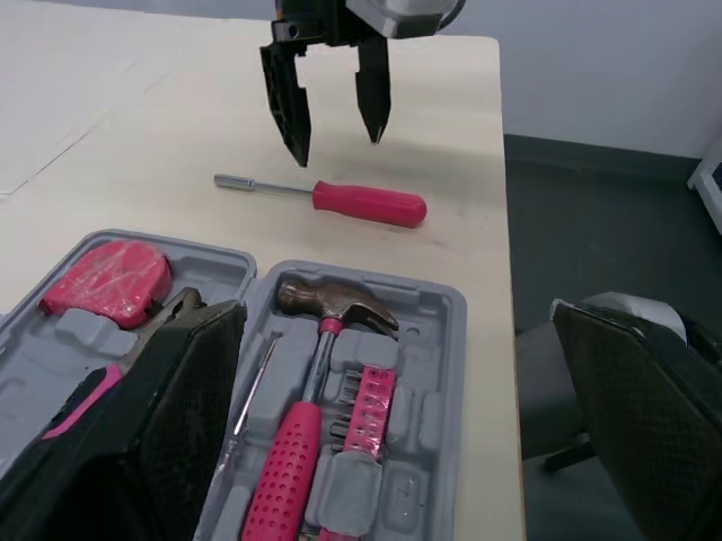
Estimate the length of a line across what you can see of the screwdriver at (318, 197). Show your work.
Physical span: about 2.2 cm
Edges: (317, 209), (322, 181)
Apparent span = sqrt((322 - 317)^2 + (209 - 181)^2) = 28 px
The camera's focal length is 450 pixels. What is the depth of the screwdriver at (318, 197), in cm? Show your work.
Distance from the camera = focal length * physical span / apparent span = 450 * 2.2 / 28 = 35.4 cm
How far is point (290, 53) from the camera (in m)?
0.272
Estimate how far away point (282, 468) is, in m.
0.187
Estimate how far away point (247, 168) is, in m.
0.383
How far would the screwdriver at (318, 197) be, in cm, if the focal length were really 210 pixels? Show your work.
Distance from the camera = focal length * physical span / apparent span = 210 * 2.2 / 28 = 16.5 cm
